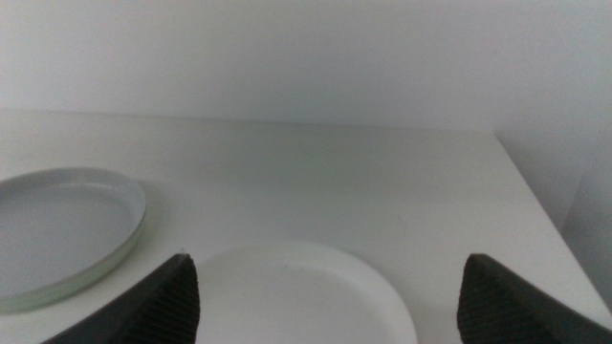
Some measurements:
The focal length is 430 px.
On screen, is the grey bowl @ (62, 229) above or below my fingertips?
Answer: Above.
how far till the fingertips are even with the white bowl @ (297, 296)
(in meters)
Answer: Approx. 0.182 m.
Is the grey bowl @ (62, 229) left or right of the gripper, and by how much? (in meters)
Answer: 0.232 m to the left.
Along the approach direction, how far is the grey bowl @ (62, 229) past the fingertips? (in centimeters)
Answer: Approx. 25.6 cm.
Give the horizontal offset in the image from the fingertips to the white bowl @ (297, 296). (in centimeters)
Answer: 1.2 cm to the left.
